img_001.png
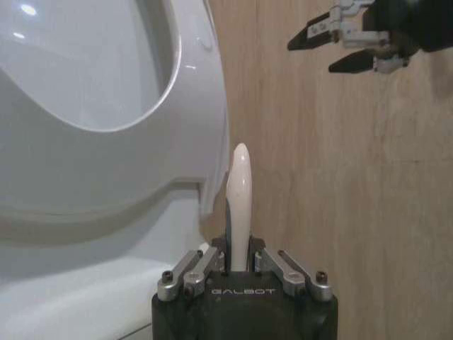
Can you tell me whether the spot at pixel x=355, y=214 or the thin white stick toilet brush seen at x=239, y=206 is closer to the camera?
The thin white stick toilet brush seen at x=239, y=206.

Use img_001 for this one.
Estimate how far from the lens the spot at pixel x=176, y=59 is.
Roughly 296 millimeters.

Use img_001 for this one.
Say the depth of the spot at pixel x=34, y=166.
Roughly 191 millimeters.

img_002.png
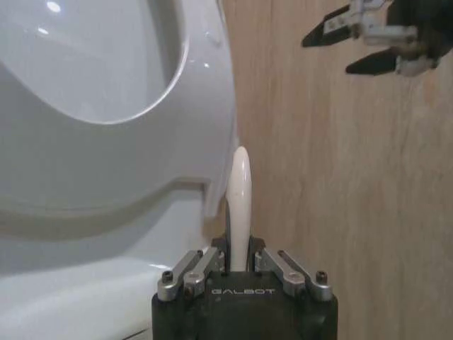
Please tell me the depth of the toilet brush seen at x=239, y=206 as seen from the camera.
Roughly 178 millimeters.

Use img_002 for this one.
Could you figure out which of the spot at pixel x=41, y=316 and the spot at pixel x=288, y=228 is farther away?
The spot at pixel x=288, y=228.

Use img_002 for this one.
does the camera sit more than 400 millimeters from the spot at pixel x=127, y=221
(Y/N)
N.

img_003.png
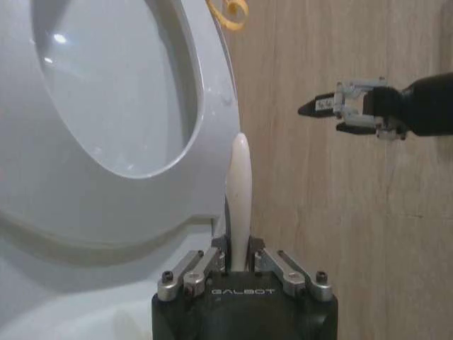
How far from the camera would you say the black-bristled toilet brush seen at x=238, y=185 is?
Roughly 178 millimeters.

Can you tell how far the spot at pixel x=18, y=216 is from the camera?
Roughly 205 millimeters.

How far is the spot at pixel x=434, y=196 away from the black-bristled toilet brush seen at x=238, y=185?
Roughly 494 millimeters.

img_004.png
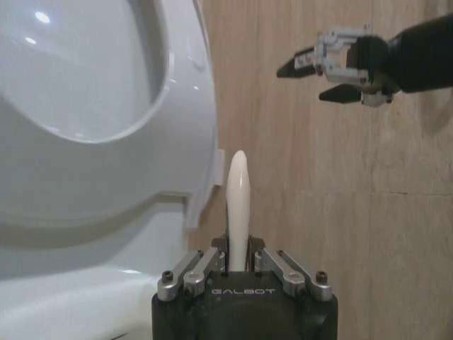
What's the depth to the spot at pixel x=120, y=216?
Roughly 282 millimeters.

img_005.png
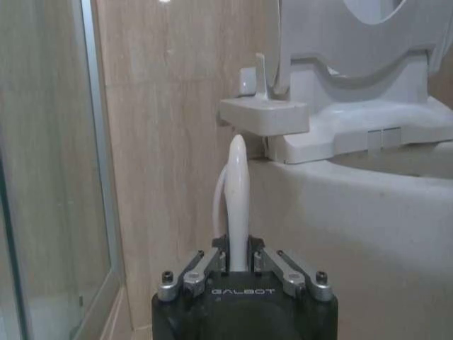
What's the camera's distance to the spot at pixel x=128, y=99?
Roughly 673 millimeters.

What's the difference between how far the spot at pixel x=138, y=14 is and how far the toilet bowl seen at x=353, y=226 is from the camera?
Roughly 397 millimeters.

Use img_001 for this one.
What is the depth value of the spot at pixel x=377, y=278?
Roughly 488 millimeters.

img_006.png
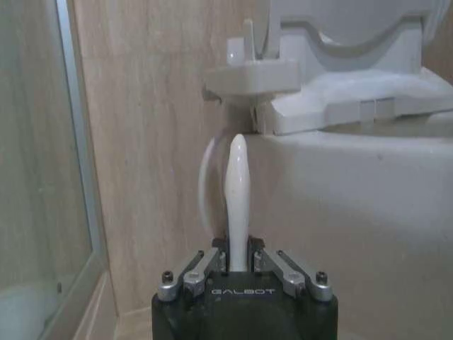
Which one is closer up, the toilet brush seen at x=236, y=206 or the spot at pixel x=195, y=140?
The toilet brush seen at x=236, y=206.

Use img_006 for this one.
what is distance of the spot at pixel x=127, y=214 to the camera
Roughly 663 millimeters.

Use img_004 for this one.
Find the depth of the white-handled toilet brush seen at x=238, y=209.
Roughly 175 millimeters.

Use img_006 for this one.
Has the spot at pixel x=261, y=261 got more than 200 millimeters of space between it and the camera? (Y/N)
N.

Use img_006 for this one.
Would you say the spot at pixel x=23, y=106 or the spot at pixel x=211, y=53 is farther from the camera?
The spot at pixel x=211, y=53.

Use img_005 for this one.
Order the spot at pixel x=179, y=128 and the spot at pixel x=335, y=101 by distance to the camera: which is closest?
The spot at pixel x=335, y=101.

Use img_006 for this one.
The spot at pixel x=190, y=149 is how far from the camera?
Roughly 697 millimeters.

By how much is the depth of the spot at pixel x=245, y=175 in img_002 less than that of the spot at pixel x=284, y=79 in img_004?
448 millimeters.

